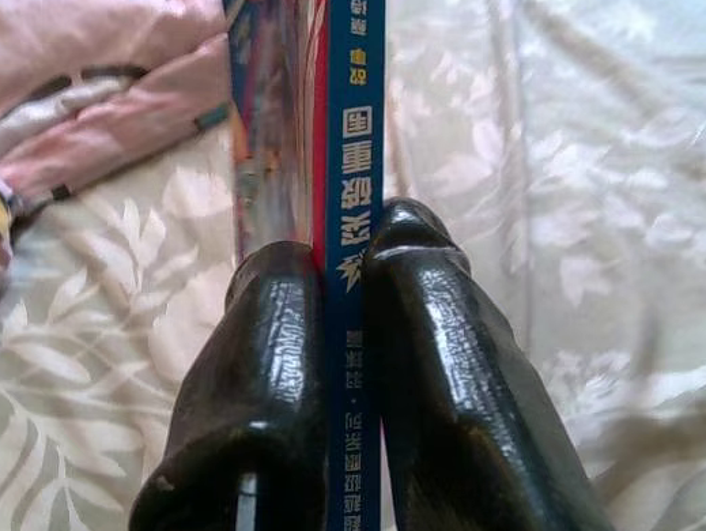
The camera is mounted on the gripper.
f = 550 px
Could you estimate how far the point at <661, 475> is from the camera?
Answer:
Its depth is about 230 mm.
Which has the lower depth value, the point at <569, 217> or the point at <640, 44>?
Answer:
The point at <569, 217>, it seems.
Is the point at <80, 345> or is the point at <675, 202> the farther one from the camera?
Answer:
The point at <675, 202>, it's more distant.
